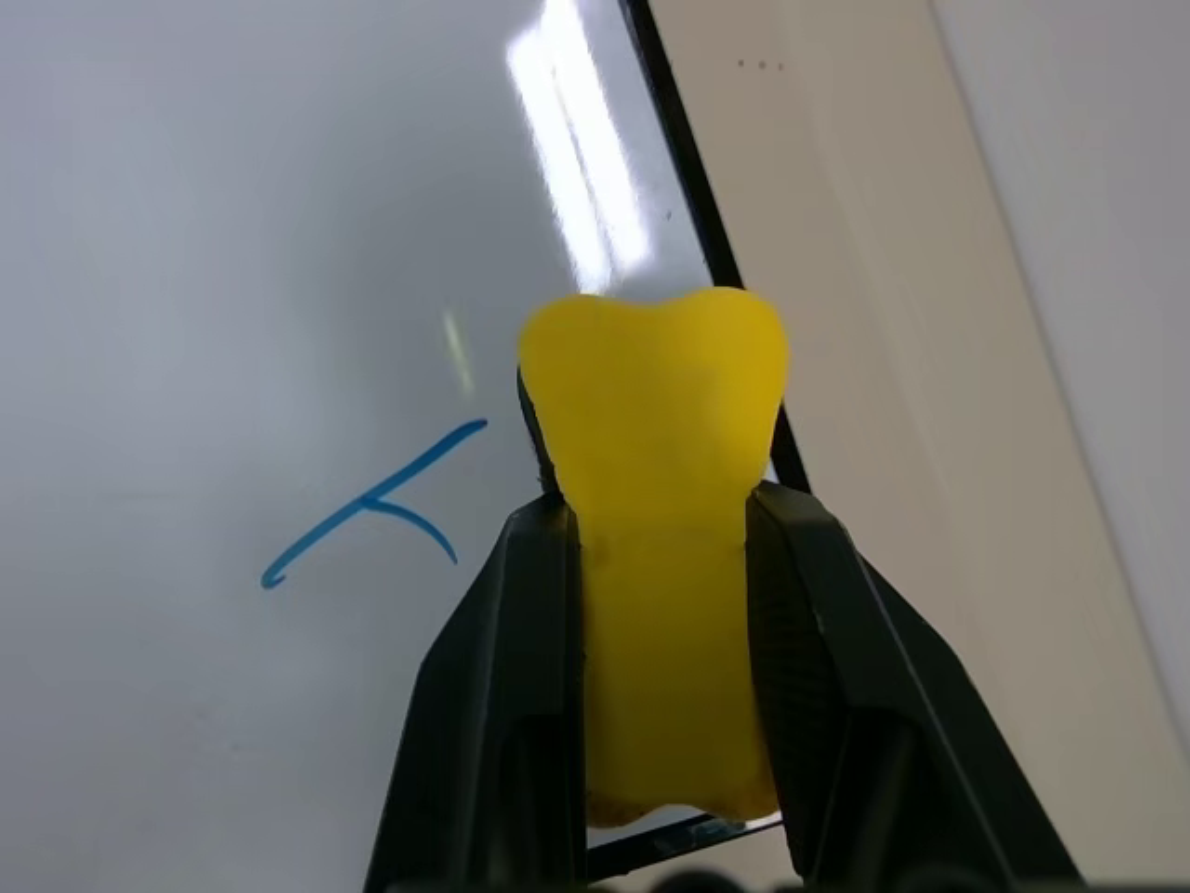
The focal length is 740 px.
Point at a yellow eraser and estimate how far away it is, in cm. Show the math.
Position in the image: (651, 559)
Edge pixels: (651, 303), (665, 804)
Size in pixels = sqrt((665 - 651)**2 + (804 - 303)**2) = 501 px
True size ~ 6.0 cm
Depth = focal length * true size / size in pixels = 740 * 6.0 / 501 = 8.9 cm
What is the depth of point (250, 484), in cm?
13.5
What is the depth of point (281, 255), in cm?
13.5
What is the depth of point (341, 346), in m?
0.135
